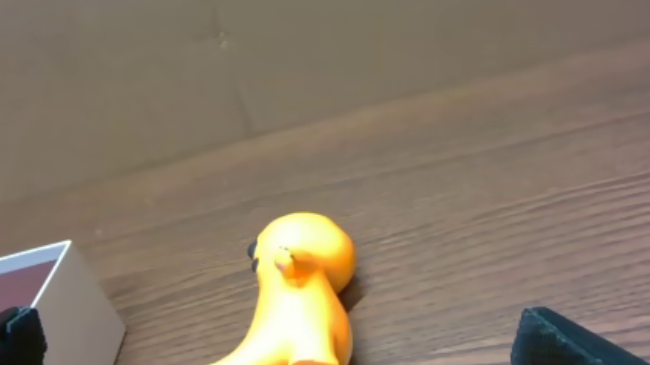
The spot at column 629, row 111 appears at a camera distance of 46.4 centimetres.
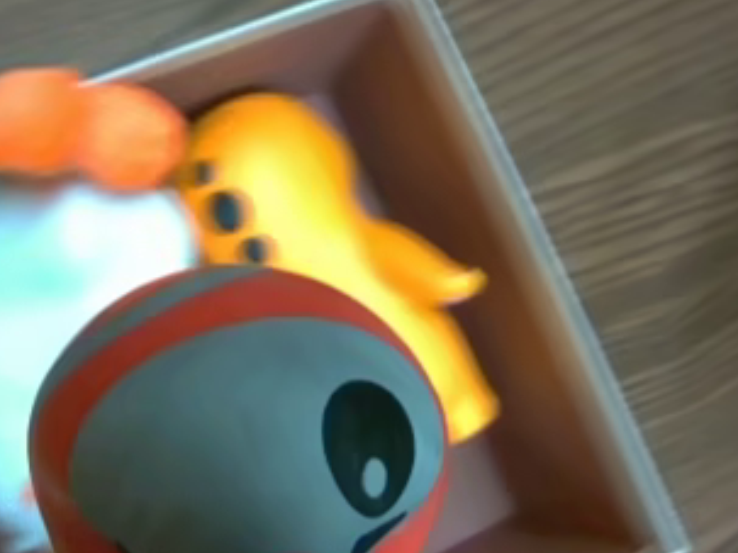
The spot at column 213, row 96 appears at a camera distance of 26.1 centimetres.
